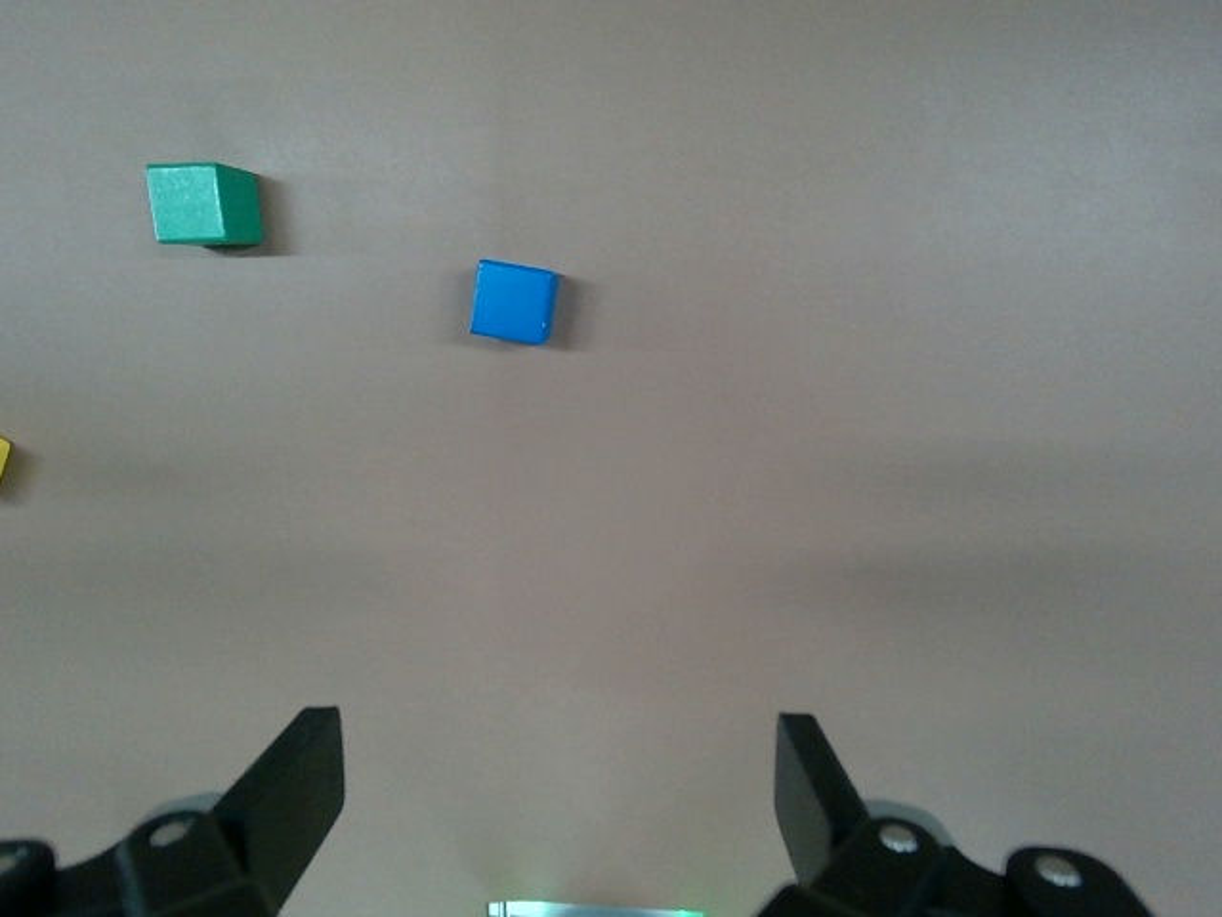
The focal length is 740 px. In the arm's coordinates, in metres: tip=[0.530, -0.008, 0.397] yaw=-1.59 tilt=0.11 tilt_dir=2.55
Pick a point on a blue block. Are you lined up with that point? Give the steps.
Blue block: at (516, 295)
Where the gripper would land: (626, 432)
Offset right in the picture: about -0.068 m
Offset up in the picture: about 0.101 m
Picture right, in the arm's axes = (cos(yaw), sin(yaw)) = (cos(-1.59), sin(-1.59)) = (-0.019, -1.000)
Picture up, in the arm's axes = (-sin(yaw), cos(yaw)) = (1.000, -0.019)
Move = offset right * picture right + offset up * picture up = -0.068 * (-0.019, -1.000) + 0.101 * (1.000, -0.019) = (0.102, 0.066) m
Target = tip + move = (0.530, -0.008) + (0.102, 0.066) = (0.632, 0.058) m
Distance to move = sqrt(0.102^2 + 0.066^2) = 0.121 m
Lined up (within 0.02 m)? 0.121 >= 0.02, so no
